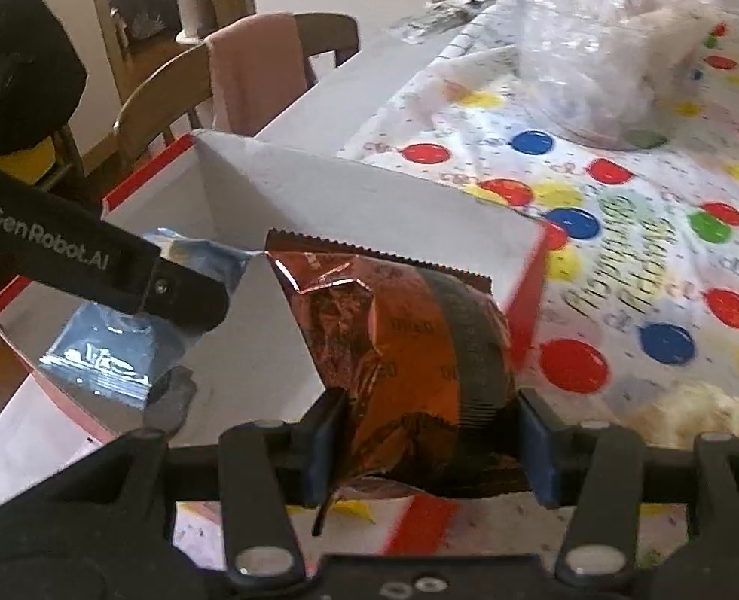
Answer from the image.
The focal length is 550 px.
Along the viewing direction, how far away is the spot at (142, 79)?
Depth: 2.592 m.
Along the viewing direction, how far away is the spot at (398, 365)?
Depth: 0.125 m.
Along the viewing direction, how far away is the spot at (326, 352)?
Depth: 0.137 m.
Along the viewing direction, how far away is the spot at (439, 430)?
Depth: 0.123 m.
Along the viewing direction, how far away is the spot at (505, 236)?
Depth: 0.316 m.
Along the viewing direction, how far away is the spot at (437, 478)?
Depth: 0.125 m.
